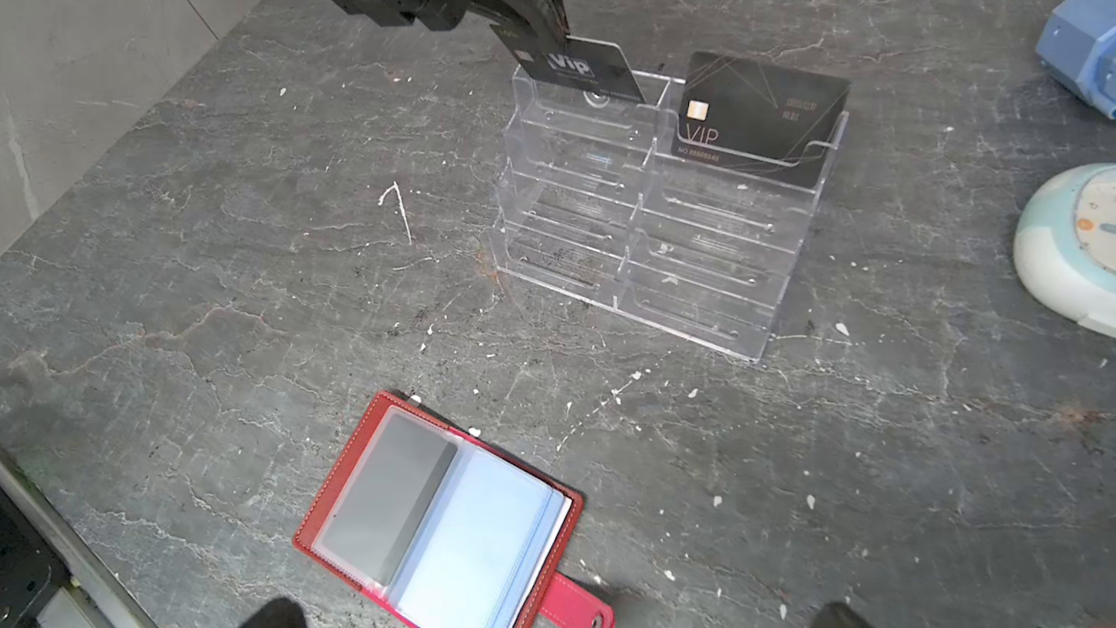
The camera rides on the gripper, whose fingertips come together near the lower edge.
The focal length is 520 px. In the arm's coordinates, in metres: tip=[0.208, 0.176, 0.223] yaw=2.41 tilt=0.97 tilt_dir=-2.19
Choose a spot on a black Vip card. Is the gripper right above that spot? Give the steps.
Black Vip card: pixel (584, 68)
Going straight down, the gripper lands at: (616, 624)
Gap right in the picture ≈ 0.001 m
Gap up in the picture ≈ 0.271 m
Picture right, in the arm's axes = (cos(yaw), sin(yaw)) = (cos(2.41), sin(2.41)) = (-0.744, 0.668)
Picture up, in the arm's axes = (-sin(yaw), cos(yaw)) = (-0.668, -0.744)
Move = gap right × picture right + gap up × picture up = 0.001 × (-0.744, 0.668) + 0.271 × (-0.668, -0.744) = (-0.182, -0.201) m
Target = tip + move = (0.208, 0.176) + (-0.182, -0.201) = (0.026, -0.025) m
Distance to move = √((-0.182)² + (-0.201)²) = 0.271 m
Lined up (within 0.02 m)? 0.271 ≥ 0.02, so no
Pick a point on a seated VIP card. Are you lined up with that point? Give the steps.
Seated VIP card: pixel (762, 99)
Going straight down, the gripper lands at: (616, 624)
Gap right in the picture ≈ 0.100 m
Gap up in the picture ≈ 0.240 m
Picture right, in the arm's axes = (cos(yaw), sin(yaw)) = (cos(2.41), sin(2.41)) = (-0.744, 0.668)
Picture up, in the arm's axes = (-sin(yaw), cos(yaw)) = (-0.668, -0.744)
Move = gap right × picture right + gap up × picture up = 0.100 × (-0.744, 0.668) + 0.240 × (-0.668, -0.744) = (-0.235, -0.112) m
Target = tip + move = (0.208, 0.176) + (-0.235, -0.112) = (-0.027, 0.064) m
Distance to move = √((-0.235)² + (-0.112)²) = 0.260 m
Lined up (within 0.02 m)? 0.260 ≥ 0.02, so no
